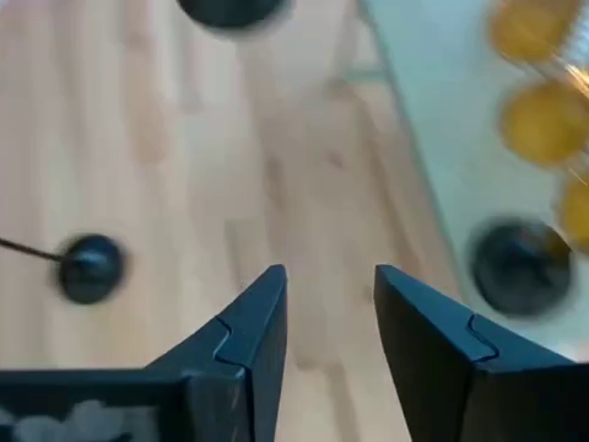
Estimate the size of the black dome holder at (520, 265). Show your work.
True size ≈ 6.5 cm
Edge pixels: (520, 219), (520, 316)
Size in pixels = 316 - 219 = 97 px
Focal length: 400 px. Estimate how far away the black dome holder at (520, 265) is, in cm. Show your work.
Depth = focal length × true size / size in pixels = 400 × 6.5 / 97 = 26.8 cm
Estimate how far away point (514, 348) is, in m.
0.063
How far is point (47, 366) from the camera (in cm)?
37.2
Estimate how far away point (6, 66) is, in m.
0.453
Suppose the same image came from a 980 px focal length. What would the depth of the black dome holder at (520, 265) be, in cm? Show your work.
Depth = focal length × true size / size in pixels = 980 × 6.5 / 97 = 65.7 cm
